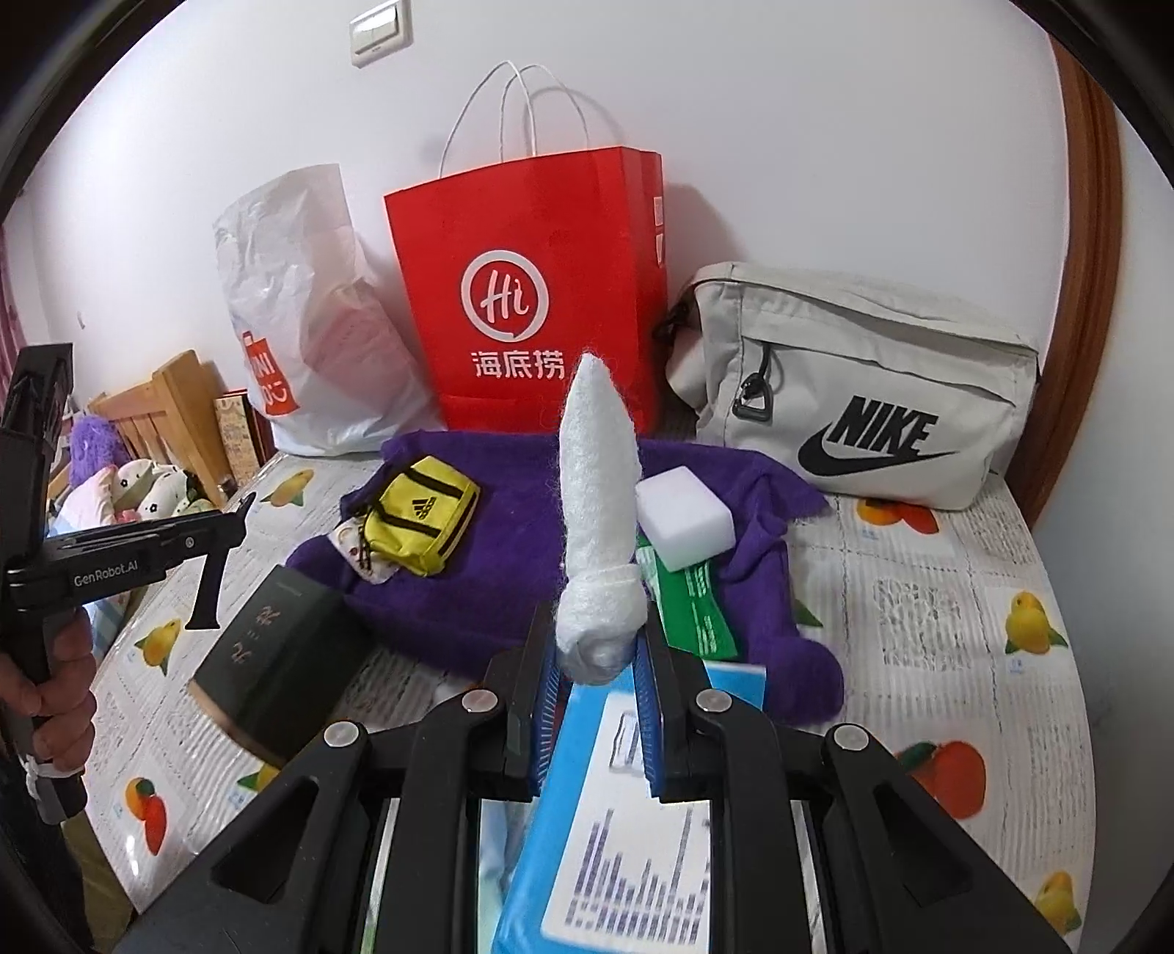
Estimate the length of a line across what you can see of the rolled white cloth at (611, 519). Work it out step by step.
True size ≈ 1.9 cm
Endpoints: (563, 519), (637, 519)
Size in the image = 637 − 563 = 74 px
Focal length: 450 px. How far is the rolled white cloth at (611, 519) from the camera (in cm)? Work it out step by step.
Depth = focal length × true size ÷ size in the image = 450 × 1.9 ÷ 74 = 11.6 cm
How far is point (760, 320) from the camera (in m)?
0.315
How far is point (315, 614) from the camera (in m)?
0.230
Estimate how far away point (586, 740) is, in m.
0.172
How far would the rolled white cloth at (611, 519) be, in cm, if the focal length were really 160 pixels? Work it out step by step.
Depth = focal length × true size ÷ size in the image = 160 × 1.9 ÷ 74 = 4.1 cm
